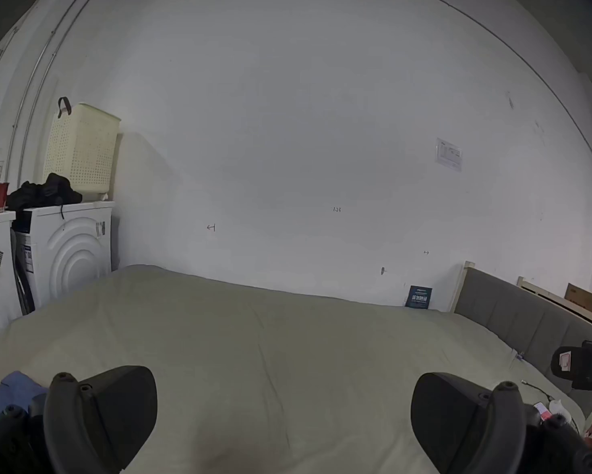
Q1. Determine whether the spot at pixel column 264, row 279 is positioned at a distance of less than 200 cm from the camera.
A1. Yep.

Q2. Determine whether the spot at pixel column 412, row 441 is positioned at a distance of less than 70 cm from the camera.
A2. Yep.

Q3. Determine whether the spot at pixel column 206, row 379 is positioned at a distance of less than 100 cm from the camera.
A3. Yep.

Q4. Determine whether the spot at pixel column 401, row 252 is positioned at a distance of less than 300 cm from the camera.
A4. Yep.

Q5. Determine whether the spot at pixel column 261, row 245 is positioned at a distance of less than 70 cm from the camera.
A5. Nope.

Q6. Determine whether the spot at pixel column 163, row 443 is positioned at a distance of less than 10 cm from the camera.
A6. Nope.

